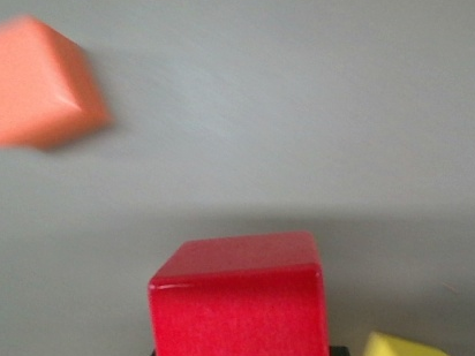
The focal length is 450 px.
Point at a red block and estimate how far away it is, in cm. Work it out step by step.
Position in the image: (236, 303)
Edge pixels: (156, 342), (326, 328)
Apparent size = √((326 - 156)² + (342 - 328)²) = 171 px
Real size ≈ 4.9 cm
Depth = focal length × real size / apparent size = 450 × 4.9 / 171 = 12.9 cm
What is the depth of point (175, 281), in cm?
12.6
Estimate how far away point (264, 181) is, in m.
0.282
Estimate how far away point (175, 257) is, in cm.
15.2
